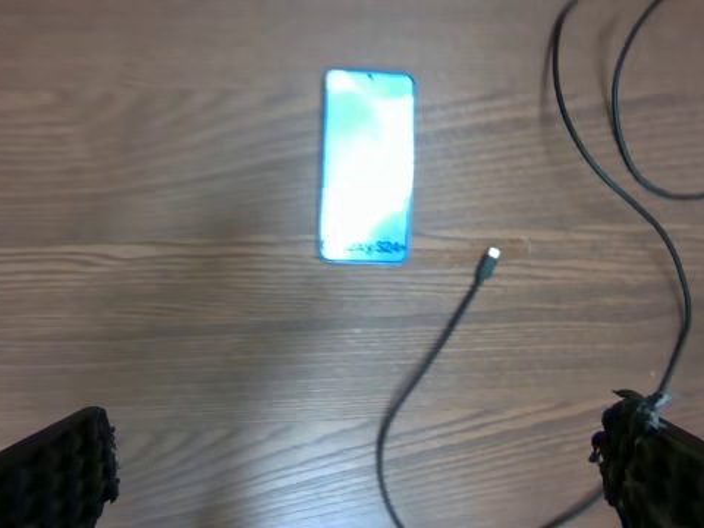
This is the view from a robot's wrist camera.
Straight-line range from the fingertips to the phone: 32.1 centimetres.
